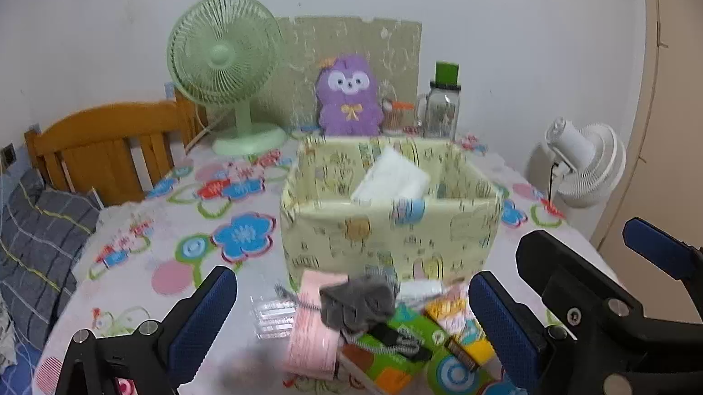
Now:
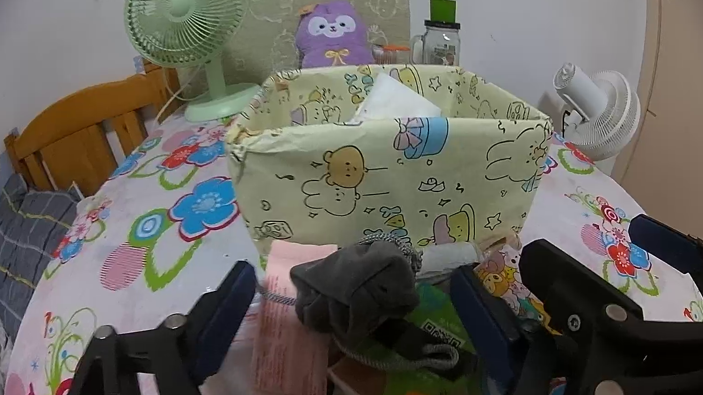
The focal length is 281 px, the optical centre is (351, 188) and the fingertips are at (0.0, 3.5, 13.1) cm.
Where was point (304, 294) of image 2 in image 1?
[327, 303]
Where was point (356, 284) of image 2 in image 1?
[361, 298]
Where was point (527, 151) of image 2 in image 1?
[481, 222]
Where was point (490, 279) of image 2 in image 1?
[447, 305]
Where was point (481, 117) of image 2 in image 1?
[451, 196]
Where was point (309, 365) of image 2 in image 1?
[326, 348]
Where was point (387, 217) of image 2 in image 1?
[382, 259]
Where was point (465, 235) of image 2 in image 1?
[435, 274]
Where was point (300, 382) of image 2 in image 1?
[319, 359]
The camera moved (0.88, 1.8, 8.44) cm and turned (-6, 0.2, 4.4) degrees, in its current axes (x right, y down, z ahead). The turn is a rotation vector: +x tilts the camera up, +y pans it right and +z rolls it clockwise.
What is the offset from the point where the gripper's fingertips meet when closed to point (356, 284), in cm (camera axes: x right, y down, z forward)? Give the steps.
In image 1: (361, 298)
Lens distortion: too large to triangulate
Depth ≈ 10.0 cm
Right of the camera ≈ 0.2 cm
Down from the camera ≈ 3.6 cm
Offset = (right, down, depth) - fingertips = (0.2, 3.6, 10.0) - (0.0, 3.5, 13.1) = (0.2, 0.1, -3.1) cm
Would closing now pinch that exact spot? maybe
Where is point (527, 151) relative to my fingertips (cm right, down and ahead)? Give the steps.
In image 1: (481, 222)
Lens distortion: too large to triangulate
Depth ≈ 14.2 cm
Right of the camera ≈ 10.5 cm
Down from the camera ≈ -2.2 cm
Offset = (right, down, depth) - fingertips = (10.5, -2.2, 14.2) - (0.0, 3.5, 13.1) = (10.5, -5.7, 1.1) cm
Would closing now pinch that exact spot? no
